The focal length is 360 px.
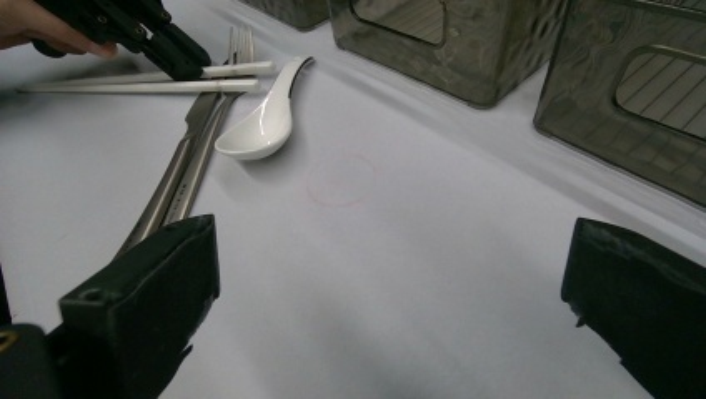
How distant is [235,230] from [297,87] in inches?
5.06

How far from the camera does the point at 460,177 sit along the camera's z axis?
0.626ft

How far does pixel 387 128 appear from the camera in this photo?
224 millimetres

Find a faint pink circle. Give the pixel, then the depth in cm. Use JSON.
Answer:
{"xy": [340, 178], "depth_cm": 20.3}

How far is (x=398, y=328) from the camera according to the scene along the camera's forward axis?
145 millimetres

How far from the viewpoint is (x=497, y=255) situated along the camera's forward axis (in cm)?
15.9

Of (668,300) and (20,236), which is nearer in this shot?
(668,300)

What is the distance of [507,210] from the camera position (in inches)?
6.82

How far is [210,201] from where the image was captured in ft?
0.680

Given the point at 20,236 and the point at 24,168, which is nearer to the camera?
the point at 20,236

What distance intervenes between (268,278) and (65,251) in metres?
0.125

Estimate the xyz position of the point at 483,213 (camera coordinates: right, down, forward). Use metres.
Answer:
(0.063, 0.007, 0.174)

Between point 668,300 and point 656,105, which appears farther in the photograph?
point 656,105

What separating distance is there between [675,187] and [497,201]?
7.8 cm

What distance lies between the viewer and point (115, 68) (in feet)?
1.101

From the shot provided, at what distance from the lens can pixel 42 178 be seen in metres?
0.246

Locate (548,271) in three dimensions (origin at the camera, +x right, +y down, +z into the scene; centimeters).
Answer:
(8.2, 3.0, 15.1)

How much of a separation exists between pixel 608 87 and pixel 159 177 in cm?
25.0
